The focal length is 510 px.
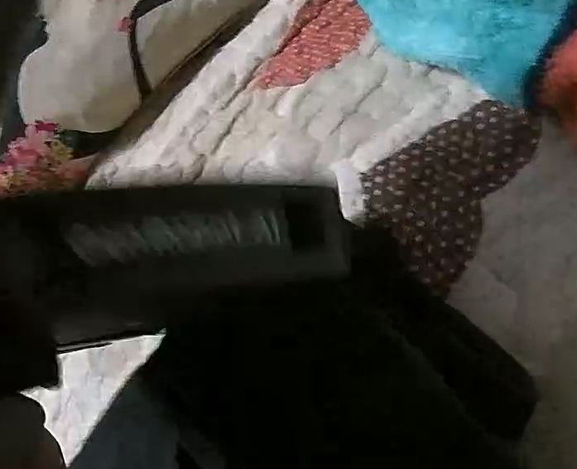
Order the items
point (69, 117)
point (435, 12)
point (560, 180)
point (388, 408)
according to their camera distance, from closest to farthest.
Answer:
point (388, 408)
point (560, 180)
point (435, 12)
point (69, 117)

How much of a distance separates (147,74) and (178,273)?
380 mm

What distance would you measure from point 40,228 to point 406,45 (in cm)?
15.0

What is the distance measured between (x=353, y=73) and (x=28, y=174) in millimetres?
351

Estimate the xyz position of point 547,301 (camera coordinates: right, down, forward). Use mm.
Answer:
(66, 15, 118)

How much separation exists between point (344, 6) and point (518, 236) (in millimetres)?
207

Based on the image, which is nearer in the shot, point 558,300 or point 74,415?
point 558,300

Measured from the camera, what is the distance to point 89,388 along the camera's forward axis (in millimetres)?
294

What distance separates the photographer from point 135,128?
449 millimetres

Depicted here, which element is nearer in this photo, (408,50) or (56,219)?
(56,219)

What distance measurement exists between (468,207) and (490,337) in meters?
0.045

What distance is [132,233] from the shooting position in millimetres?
78

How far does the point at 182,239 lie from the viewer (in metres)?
0.083

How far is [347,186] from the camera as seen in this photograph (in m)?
0.204

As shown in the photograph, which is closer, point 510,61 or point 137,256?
point 137,256

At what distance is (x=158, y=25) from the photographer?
1.288ft

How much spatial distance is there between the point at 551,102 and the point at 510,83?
16mm

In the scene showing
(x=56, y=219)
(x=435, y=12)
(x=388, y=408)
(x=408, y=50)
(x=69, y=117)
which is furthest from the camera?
(x=69, y=117)

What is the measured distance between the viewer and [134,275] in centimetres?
7.7

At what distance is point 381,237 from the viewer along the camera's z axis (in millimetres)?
174

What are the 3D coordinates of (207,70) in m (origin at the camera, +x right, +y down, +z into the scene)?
(-0.069, -0.138, 0.407)

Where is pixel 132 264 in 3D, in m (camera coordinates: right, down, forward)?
(-0.024, 0.004, 0.077)

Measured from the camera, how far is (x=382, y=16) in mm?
183
